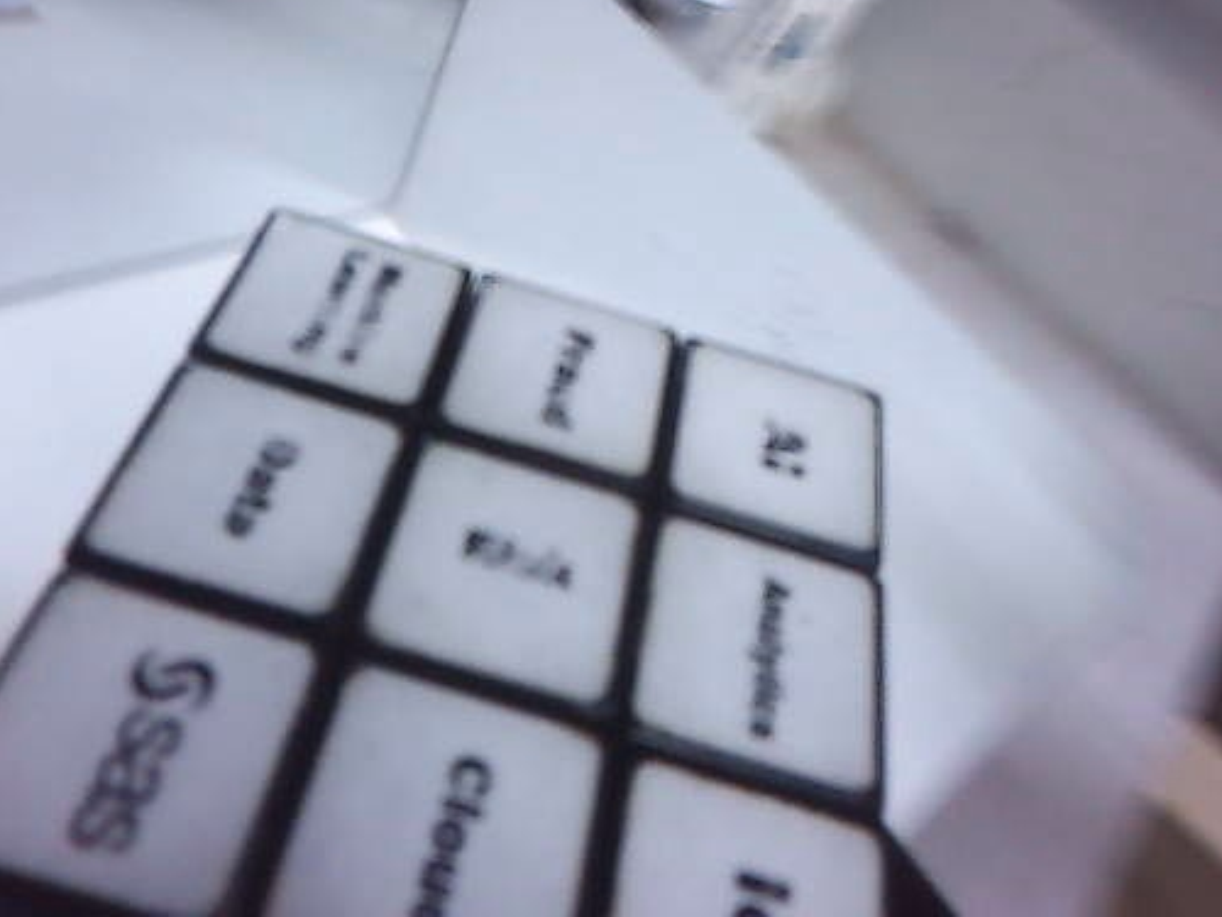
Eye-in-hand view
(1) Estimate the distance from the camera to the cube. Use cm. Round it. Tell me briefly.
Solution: Roughly 8 centimeters from the viewpoint.
